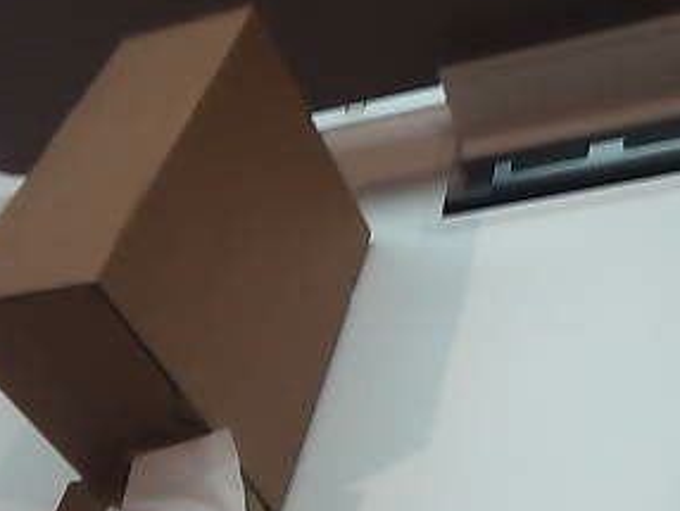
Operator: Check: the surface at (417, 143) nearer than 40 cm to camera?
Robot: No
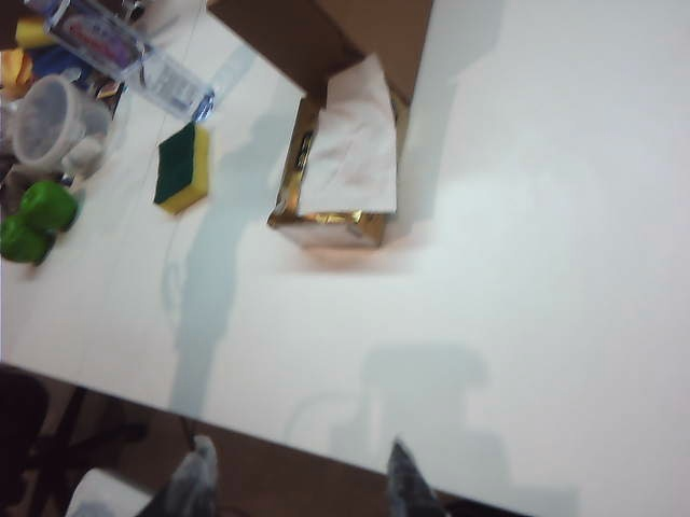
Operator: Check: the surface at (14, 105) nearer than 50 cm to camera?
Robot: No
